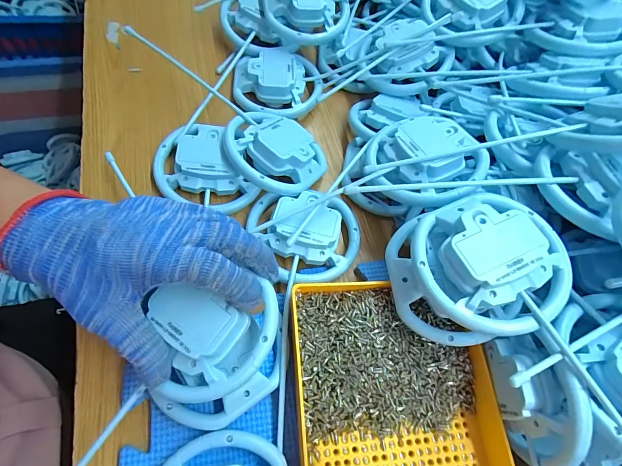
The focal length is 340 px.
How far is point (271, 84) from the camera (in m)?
0.365
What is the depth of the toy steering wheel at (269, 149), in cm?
32.6
